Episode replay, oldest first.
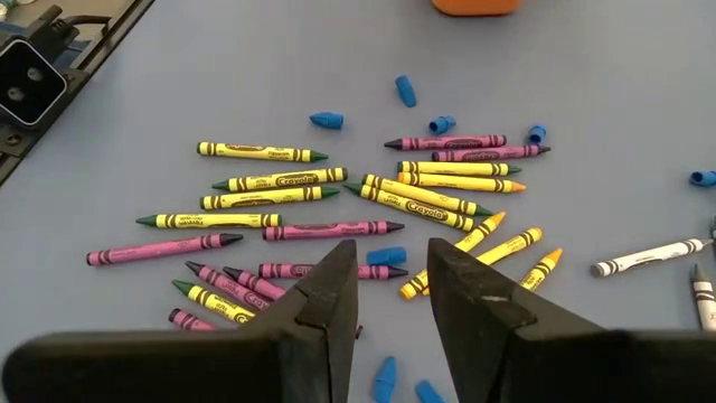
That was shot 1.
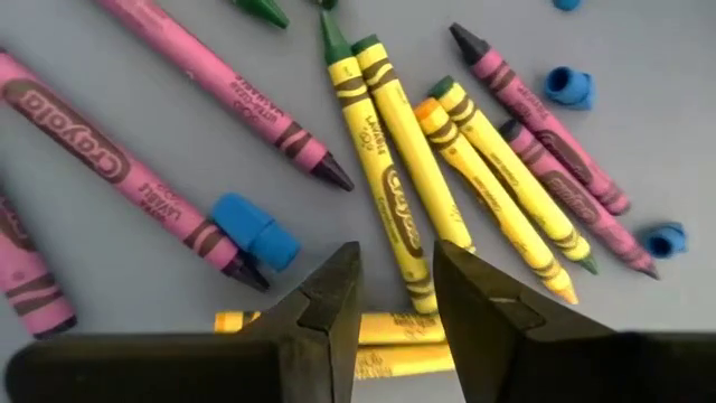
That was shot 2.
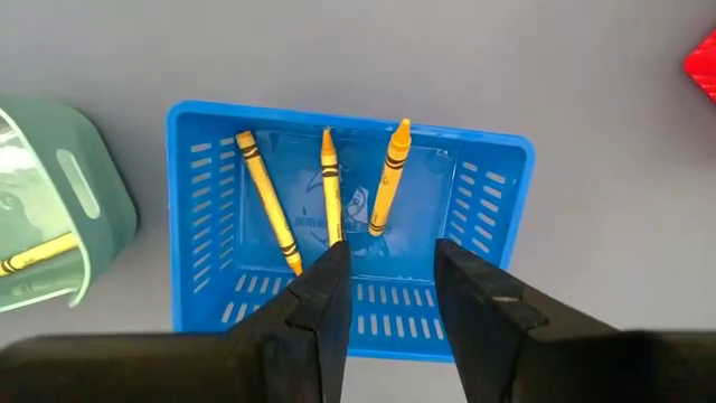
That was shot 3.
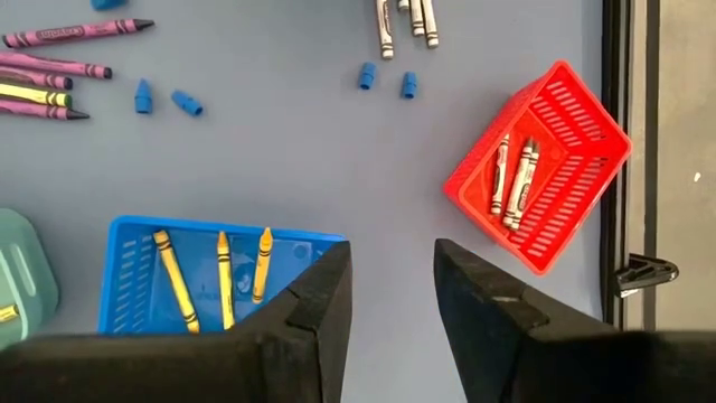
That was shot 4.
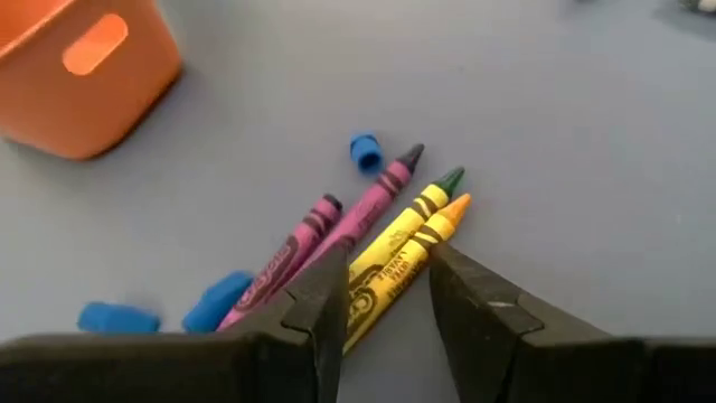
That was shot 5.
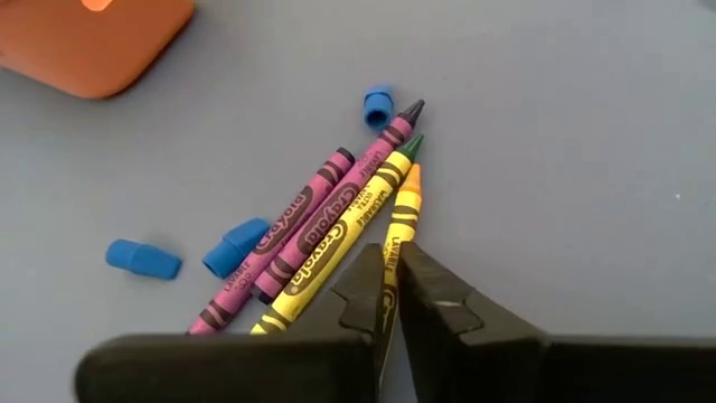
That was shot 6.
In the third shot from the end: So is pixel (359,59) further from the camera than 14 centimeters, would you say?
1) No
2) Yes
2)
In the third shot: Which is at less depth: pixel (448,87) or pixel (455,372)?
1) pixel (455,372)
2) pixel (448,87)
2)
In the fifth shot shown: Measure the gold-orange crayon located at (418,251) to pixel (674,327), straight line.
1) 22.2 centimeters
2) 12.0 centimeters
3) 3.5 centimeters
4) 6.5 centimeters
4)
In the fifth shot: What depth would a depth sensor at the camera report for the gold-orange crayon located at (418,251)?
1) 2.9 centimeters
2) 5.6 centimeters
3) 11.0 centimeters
3)
